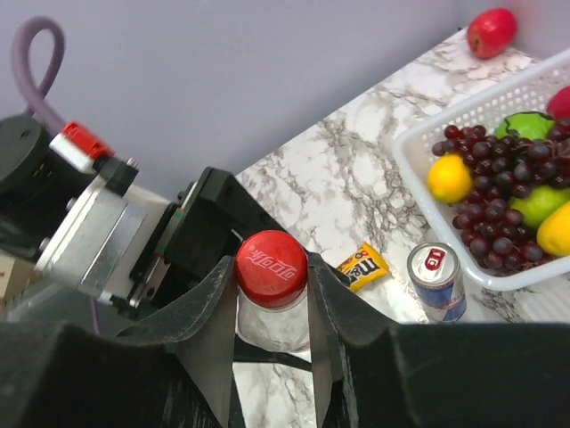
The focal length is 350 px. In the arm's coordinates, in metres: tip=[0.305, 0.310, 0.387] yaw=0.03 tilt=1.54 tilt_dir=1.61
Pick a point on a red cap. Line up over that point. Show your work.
Red cap: at (270, 259)
Spot straight below the gripper: (273, 262)
Error right in the image ≈ 0.006 m
Error up in the image ≈ -0.007 m
Image right, in the arm's axes = (cos(yaw), sin(yaw)) = (cos(0.03), sin(0.03)) = (1.000, 0.030)
Image up, in the arm's axes = (-sin(yaw), cos(yaw)) = (-0.030, 1.000)
Move = error right * image right + error up * image up = 0.006 * (1.000, 0.030) + (-0.007) * (-0.030, 1.000) = (0.006, -0.007) m
Goal = tip + move = (0.305, 0.310) + (0.006, -0.007) = (0.311, 0.303) m
Distance to move = sqrt(0.006^2 + (-0.007)^2) = 0.009 m
Lined up already (within 0.02 m)? 0.009 < 0.02, so yes
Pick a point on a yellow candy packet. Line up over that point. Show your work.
Yellow candy packet: at (365, 267)
Spot straight below the gripper: (273, 262)
Error right in the image ≈ -0.021 m (measured in the arm's xy plane; from this camera angle, the point appears right of the landing spot)
Error up in the image ≈ 0.181 m
Image right, in the arm's axes = (cos(yaw), sin(yaw)) = (cos(0.03), sin(0.03)) = (1.000, 0.030)
Image up, in the arm's axes = (-sin(yaw), cos(yaw)) = (-0.030, 1.000)
Move = error right * image right + error up * image up = -0.021 * (1.000, 0.030) + 0.181 * (-0.030, 1.000) = (-0.026, 0.180) m
Goal = tip + move = (0.305, 0.310) + (-0.026, 0.180) = (0.279, 0.490) m
Distance to move = sqrt((-0.026)^2 + 0.180^2) = 0.182 m
Lined up already (within 0.02 m)? 0.182 >= 0.02, so no
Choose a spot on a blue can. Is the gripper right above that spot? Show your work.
Blue can: at (434, 269)
Spot straight below the gripper: (273, 262)
Error right in the image ≈ 0.067 m
Error up in the image ≈ 0.100 m
Image right, in the arm's axes = (cos(yaw), sin(yaw)) = (cos(0.03), sin(0.03)) = (1.000, 0.030)
Image up, in the arm's axes = (-sin(yaw), cos(yaw)) = (-0.030, 1.000)
Move = error right * image right + error up * image up = 0.067 * (1.000, 0.030) + 0.100 * (-0.030, 1.000) = (0.064, 0.102) m
Goal = tip + move = (0.305, 0.310) + (0.064, 0.102) = (0.369, 0.412) m
Distance to move = sqrt(0.064^2 + 0.102^2) = 0.120 m
Lined up (within 0.02 m)? 0.120 >= 0.02, so no
